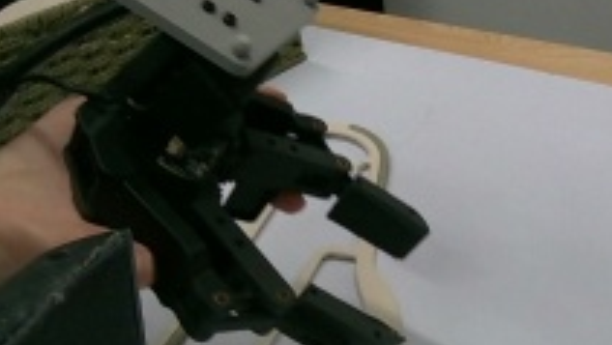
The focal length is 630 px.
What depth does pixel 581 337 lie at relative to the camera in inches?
10.50

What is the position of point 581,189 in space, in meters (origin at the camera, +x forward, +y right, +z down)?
(0.354, 0.162, 0.010)

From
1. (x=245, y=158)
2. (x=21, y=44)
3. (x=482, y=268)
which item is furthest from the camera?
(x=21, y=44)

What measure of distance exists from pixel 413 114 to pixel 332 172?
22.7 cm

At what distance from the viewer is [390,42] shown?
600 millimetres

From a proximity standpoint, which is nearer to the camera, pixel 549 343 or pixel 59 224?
pixel 59 224

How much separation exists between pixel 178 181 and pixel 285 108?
0.067 m

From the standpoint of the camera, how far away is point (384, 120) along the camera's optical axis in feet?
1.559

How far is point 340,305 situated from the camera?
0.218 metres

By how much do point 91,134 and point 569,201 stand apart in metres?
0.260

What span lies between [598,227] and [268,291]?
0.670 ft

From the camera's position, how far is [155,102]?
217 mm

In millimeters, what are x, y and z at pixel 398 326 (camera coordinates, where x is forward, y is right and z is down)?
(297, 45, 74)

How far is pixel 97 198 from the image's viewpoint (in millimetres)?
211

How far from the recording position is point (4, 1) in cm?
67.3

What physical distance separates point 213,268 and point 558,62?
430 millimetres

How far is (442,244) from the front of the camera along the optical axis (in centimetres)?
34.1

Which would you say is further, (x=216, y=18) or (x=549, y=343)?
(x=549, y=343)

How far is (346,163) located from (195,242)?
82 mm

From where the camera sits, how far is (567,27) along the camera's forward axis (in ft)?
5.068

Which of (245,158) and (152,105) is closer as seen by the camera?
(152,105)

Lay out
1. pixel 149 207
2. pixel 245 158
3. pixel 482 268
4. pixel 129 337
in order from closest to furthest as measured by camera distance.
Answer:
pixel 129 337, pixel 149 207, pixel 245 158, pixel 482 268

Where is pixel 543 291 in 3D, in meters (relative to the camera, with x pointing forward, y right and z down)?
(0.295, 0.117, 0.058)
